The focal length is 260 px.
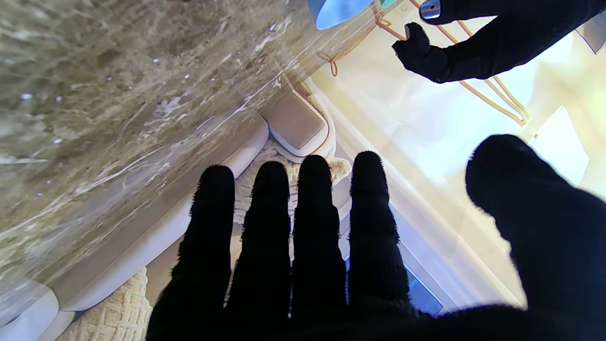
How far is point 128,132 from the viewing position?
188 mm

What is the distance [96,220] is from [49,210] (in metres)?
0.14

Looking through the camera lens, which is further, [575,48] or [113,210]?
[575,48]

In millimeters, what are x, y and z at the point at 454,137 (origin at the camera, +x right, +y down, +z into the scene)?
(315, -64, 539)

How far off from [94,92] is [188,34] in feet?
0.18

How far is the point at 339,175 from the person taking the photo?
51.9 centimetres

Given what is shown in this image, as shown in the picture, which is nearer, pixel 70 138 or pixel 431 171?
pixel 70 138

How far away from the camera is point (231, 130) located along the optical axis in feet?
1.43

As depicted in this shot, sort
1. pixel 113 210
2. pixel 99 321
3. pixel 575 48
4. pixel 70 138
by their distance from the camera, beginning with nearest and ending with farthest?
pixel 70 138 → pixel 113 210 → pixel 99 321 → pixel 575 48

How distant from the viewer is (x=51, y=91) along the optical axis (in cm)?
10.9

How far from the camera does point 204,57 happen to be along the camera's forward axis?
0.17 m

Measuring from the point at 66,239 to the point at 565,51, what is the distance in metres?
1.07

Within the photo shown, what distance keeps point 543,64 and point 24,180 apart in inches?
36.37

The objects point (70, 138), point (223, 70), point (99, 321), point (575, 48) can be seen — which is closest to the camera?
point (70, 138)

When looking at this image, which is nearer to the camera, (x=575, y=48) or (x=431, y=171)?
(x=431, y=171)

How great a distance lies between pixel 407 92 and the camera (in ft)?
1.80

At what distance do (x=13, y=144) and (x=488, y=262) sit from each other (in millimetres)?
657

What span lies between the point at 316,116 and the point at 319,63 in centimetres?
10.1

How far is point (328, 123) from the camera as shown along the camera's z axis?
0.53 metres

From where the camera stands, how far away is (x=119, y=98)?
0.476 ft

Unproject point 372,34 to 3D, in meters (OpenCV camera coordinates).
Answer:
(0.151, -0.292, 0.567)

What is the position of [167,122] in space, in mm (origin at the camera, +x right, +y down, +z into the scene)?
(-117, -38, 220)

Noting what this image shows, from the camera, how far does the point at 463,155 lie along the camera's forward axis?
53.5cm
